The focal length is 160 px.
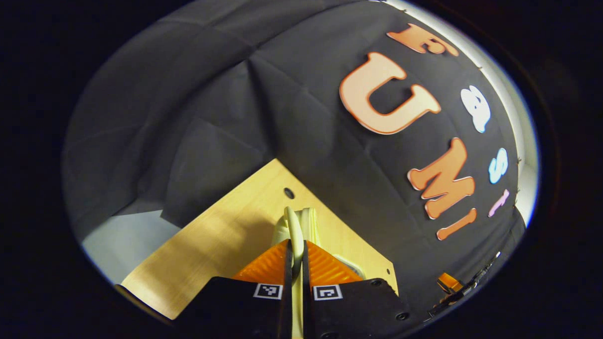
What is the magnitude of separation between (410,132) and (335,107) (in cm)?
29.7

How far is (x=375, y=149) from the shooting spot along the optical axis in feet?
1.784

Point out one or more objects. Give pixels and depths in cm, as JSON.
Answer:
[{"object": "wooden table", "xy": [219, 239], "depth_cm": 28.0}]

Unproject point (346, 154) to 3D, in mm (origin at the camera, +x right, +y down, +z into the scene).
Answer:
(173, -65, 592)

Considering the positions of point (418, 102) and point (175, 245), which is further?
point (418, 102)

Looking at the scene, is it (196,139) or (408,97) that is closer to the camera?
(408,97)

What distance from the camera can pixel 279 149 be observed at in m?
0.681

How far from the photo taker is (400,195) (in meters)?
0.579

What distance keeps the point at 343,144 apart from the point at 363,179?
0.183 meters

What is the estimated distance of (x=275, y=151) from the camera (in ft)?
2.280

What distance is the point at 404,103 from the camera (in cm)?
42.4

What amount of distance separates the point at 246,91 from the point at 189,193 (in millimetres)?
579

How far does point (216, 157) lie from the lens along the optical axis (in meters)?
0.610

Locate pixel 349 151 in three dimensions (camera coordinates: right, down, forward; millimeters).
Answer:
(180, -80, 581)

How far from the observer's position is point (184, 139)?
52.3 cm

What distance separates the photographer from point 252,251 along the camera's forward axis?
0.315 metres

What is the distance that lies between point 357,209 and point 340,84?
59.9 cm

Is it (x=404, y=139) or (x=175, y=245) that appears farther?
(x=404, y=139)
